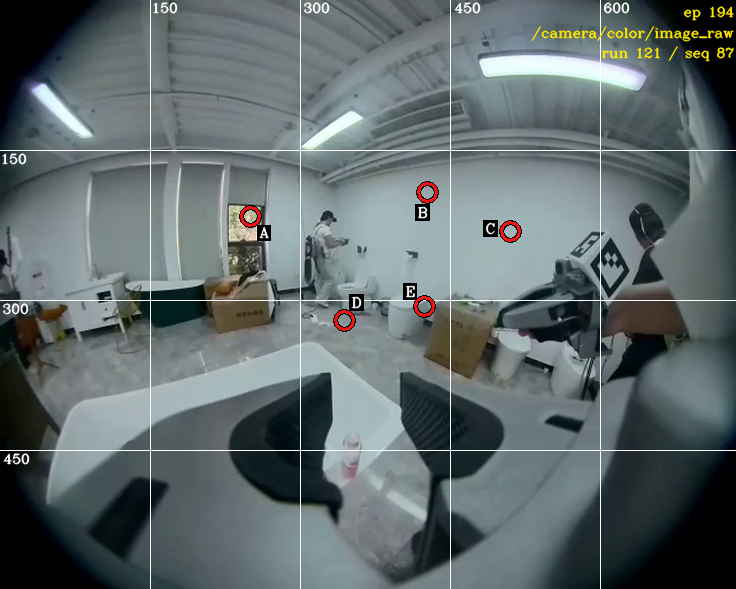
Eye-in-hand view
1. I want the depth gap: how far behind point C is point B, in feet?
2.2
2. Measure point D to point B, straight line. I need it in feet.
7.8
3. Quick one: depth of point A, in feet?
9.7
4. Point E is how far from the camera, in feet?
8.1
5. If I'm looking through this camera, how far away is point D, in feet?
8.8
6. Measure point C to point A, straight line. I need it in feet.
14.3
